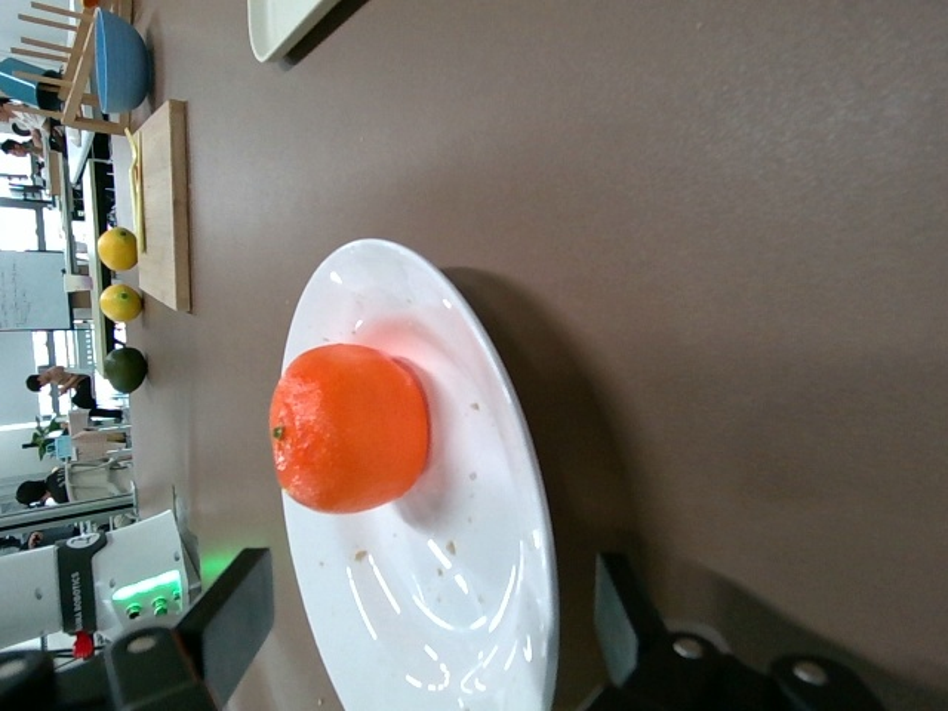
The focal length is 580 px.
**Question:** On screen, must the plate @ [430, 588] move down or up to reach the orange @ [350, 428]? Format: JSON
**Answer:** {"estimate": "up"}

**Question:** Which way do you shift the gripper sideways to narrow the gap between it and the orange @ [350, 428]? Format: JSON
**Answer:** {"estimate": "left"}

